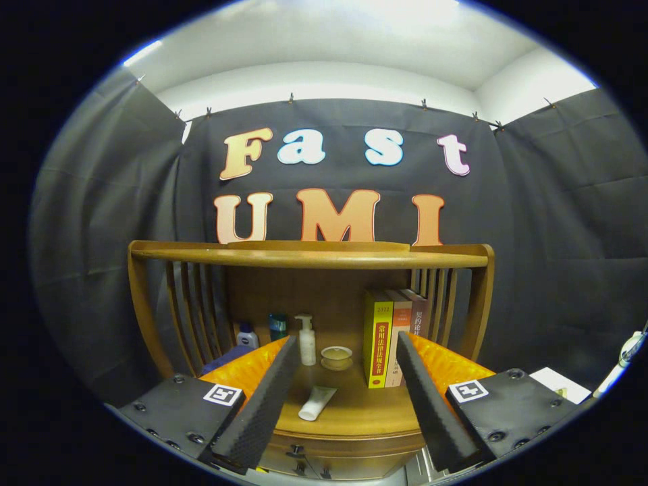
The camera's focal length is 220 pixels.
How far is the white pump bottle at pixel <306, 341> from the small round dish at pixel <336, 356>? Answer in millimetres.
95
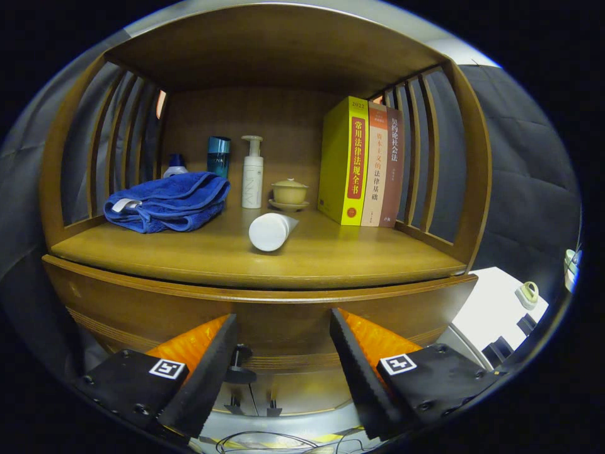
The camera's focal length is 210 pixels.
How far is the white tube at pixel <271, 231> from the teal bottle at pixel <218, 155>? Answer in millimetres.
303
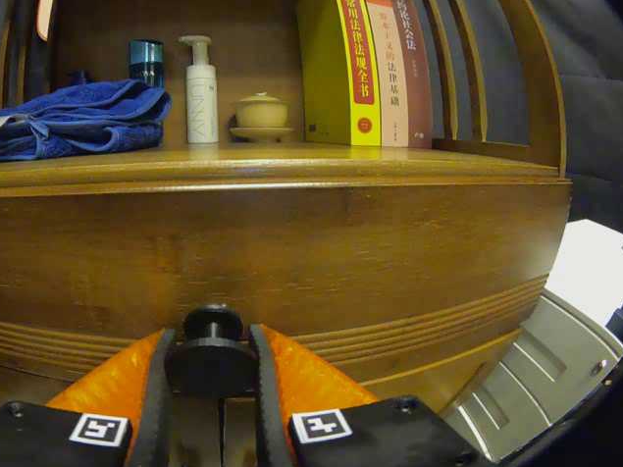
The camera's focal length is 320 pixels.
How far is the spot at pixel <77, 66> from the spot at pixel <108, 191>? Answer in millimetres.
479
